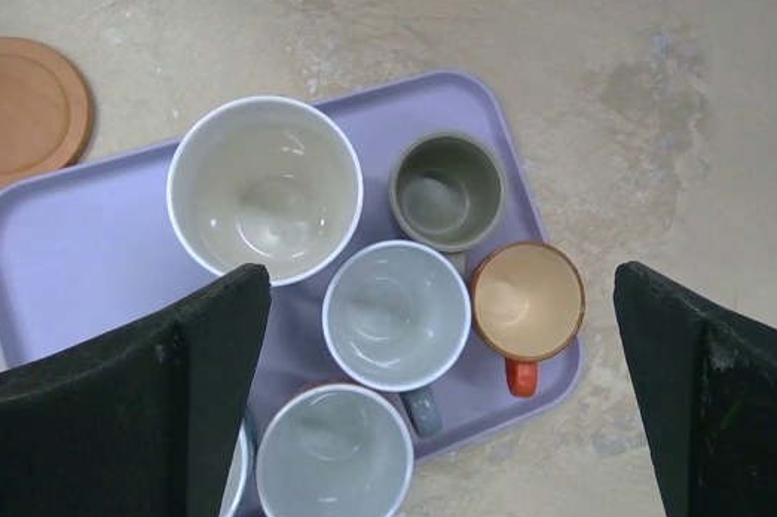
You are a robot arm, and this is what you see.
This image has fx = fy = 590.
Query: In which lateral direction, left or right, does the lavender tray at pixel [80, 250] sit relative to the gripper? Reply in plain English.
Result: From what I can see, left.
Query: What's the approach-axis offset to the lavender tray at pixel [80, 250] from the fingertips, in cm? Reply in plain English.
Result: About 10.5 cm, forward only.
